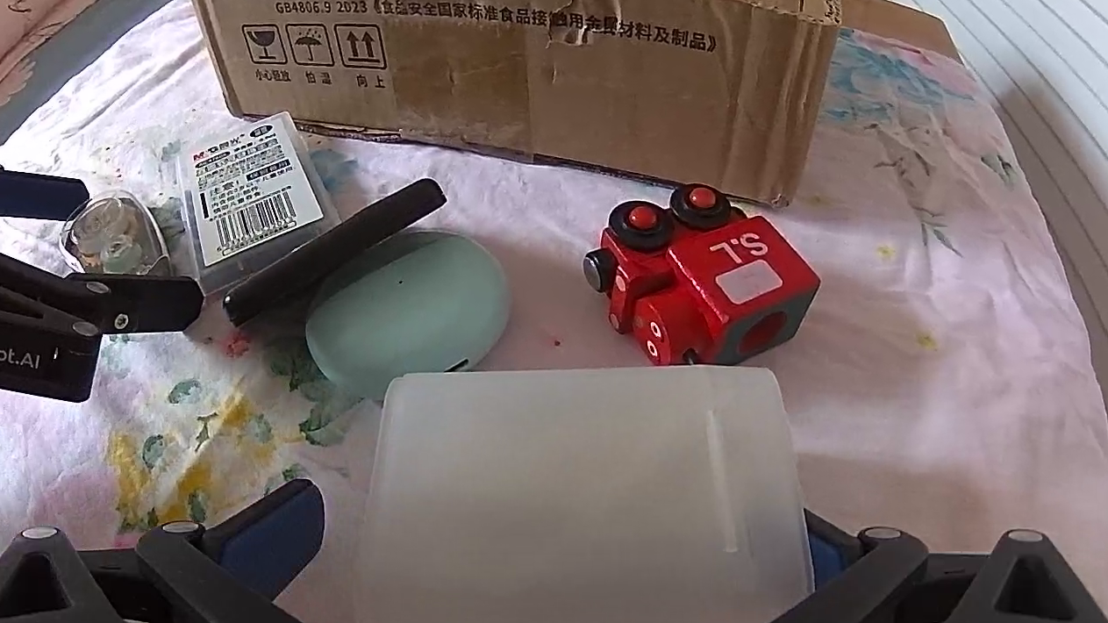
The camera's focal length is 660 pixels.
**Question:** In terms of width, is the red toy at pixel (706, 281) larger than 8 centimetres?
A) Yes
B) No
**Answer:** B) No

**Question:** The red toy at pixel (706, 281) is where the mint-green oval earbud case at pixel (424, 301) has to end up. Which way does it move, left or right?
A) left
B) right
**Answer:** B) right

